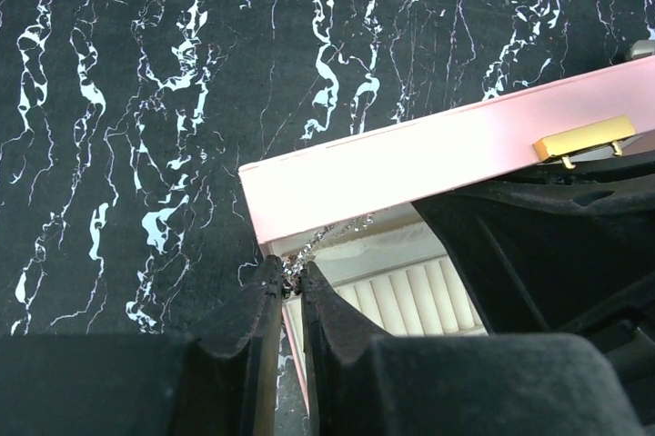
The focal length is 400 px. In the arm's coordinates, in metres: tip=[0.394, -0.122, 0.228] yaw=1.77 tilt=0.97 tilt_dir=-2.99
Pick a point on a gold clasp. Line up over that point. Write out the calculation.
Gold clasp: pixel (605, 133)
Going straight down, the gripper lands at: (290, 268)
Offset right in the picture: about 0.105 m
Offset up in the picture: about 0.046 m
Picture right, in the arm's axes = (cos(yaw), sin(yaw)) = (cos(1.77), sin(1.77)) = (-0.198, 0.980)
Picture up, in the arm's axes = (-sin(yaw), cos(yaw)) = (-0.980, -0.198)
Move = offset right * picture right + offset up * picture up = 0.105 * (-0.198, 0.980) + 0.046 * (-0.980, -0.198) = (-0.066, 0.094) m
New position = tip + move = (0.394, -0.122) + (-0.066, 0.094) = (0.328, -0.028) m
Length of the move = sqrt((-0.066)^2 + 0.094^2) = 0.115 m
Already lined up (within 0.02 m)? 0.115 >= 0.02, so no
